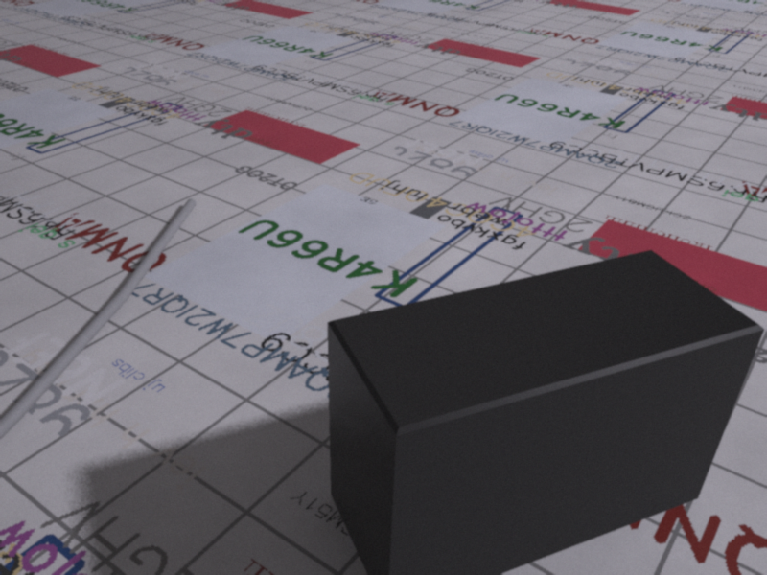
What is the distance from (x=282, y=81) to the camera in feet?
1.74

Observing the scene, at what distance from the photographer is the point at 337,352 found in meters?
0.17

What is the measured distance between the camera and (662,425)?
0.585ft

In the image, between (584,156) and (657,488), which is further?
(584,156)

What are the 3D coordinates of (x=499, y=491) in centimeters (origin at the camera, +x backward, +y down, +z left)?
(-16.5, 4.7, -2.7)

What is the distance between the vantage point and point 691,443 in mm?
189

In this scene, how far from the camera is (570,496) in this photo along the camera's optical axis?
7.04 inches

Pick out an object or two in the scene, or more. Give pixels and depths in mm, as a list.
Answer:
- block (528, 413): 154 mm

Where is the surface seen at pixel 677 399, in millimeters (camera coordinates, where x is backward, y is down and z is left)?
(-175, 27, -72)

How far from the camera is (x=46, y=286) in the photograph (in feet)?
0.96

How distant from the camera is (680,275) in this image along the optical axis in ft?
0.63

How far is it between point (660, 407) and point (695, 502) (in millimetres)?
53

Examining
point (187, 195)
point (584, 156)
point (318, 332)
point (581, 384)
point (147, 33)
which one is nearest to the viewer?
point (581, 384)

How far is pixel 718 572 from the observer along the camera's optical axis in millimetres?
188

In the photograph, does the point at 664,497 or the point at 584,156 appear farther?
the point at 584,156

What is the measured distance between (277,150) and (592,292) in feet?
0.90

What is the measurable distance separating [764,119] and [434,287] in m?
0.33

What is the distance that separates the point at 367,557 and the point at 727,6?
0.84 m
